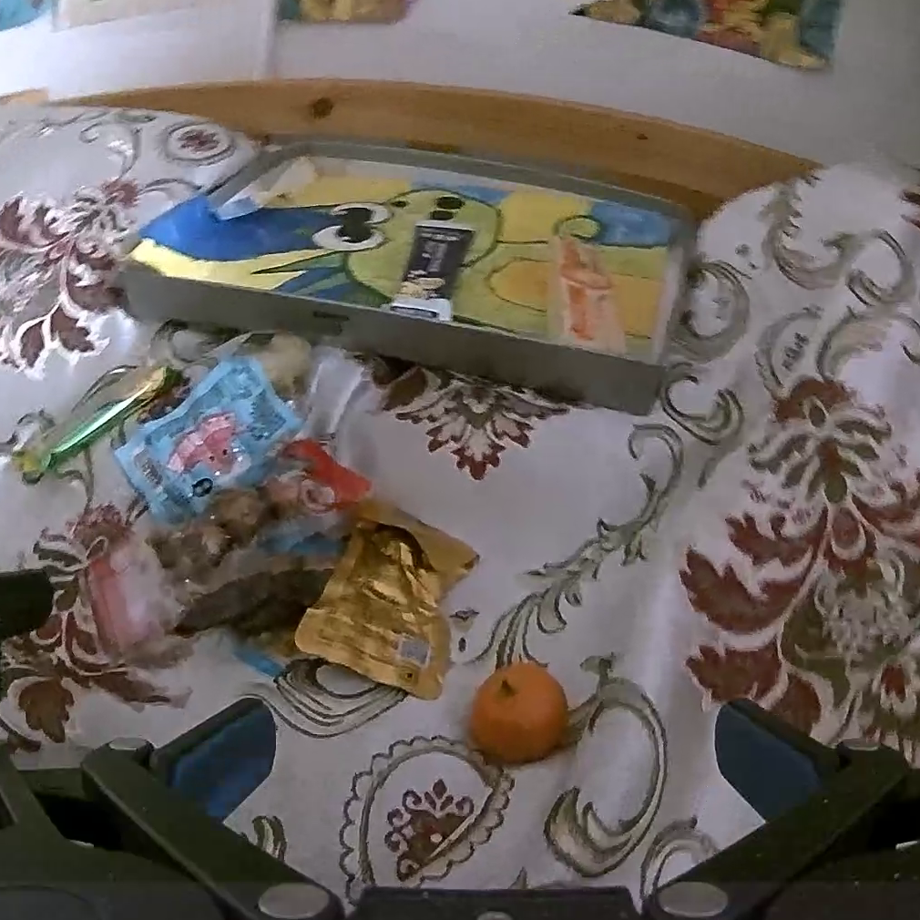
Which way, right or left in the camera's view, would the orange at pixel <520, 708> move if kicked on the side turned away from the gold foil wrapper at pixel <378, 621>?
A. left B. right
A
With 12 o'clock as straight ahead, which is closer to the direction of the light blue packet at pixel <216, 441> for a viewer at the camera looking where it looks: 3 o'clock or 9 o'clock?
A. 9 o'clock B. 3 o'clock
A
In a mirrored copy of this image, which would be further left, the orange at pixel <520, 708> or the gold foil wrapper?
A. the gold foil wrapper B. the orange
B
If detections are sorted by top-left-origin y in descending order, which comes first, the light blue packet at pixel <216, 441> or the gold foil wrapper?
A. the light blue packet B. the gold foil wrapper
B
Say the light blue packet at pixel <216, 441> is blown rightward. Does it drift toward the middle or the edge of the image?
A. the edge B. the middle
B
